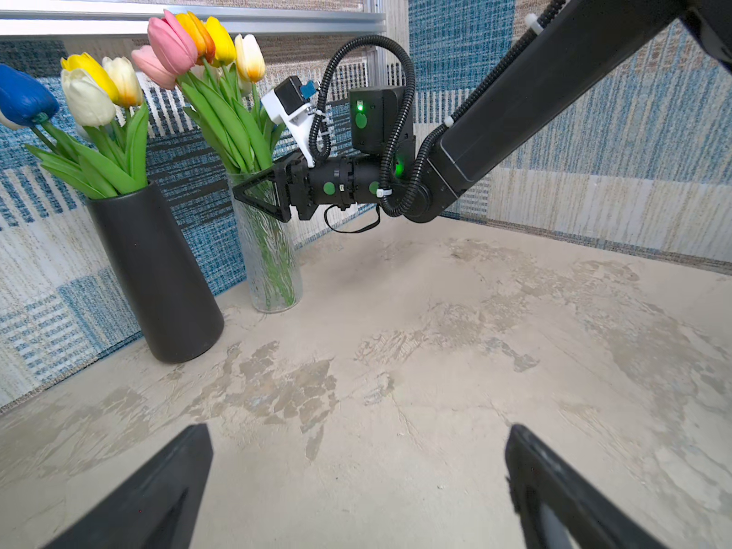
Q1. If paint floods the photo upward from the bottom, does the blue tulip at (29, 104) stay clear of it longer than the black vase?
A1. Yes.

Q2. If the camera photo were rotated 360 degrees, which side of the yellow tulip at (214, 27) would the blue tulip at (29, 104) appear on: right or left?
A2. Left.

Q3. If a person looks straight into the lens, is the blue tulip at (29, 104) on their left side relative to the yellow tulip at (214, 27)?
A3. No.

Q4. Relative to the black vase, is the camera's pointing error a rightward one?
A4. Yes.

